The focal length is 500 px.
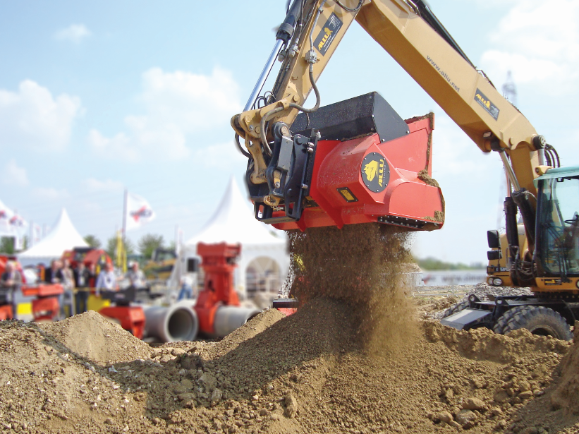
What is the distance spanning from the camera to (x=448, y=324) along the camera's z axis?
17.5 ft

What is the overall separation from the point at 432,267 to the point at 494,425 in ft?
171

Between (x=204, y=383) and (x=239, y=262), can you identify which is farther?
(x=239, y=262)

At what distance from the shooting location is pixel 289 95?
4.49m

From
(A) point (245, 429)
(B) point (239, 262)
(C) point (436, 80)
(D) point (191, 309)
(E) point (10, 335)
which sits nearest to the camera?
(A) point (245, 429)

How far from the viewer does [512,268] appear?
19.5 feet

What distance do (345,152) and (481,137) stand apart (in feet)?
8.49

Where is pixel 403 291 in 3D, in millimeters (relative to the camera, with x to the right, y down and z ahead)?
(1085, 704, 4752)

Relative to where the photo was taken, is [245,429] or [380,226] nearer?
[245,429]

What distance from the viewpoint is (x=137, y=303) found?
12.8 meters

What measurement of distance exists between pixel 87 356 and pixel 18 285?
8.41 meters

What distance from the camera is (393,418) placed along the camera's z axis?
386 centimetres

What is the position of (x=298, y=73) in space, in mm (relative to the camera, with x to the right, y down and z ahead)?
(84, -1335, 4590)

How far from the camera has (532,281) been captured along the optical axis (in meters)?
5.72

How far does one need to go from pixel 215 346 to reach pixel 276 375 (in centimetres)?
134

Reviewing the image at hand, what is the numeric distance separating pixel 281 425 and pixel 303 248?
5.78 ft

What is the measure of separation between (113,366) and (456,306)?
4150 mm

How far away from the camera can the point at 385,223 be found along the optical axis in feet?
14.2

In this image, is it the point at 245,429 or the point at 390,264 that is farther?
the point at 390,264

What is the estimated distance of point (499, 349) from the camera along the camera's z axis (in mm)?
4416

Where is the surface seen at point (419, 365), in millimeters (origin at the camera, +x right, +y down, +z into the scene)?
(1113, 1271, 4301)

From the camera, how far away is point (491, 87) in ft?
19.7

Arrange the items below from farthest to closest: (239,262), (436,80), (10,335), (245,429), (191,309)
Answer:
(239,262) → (191,309) → (436,80) → (10,335) → (245,429)
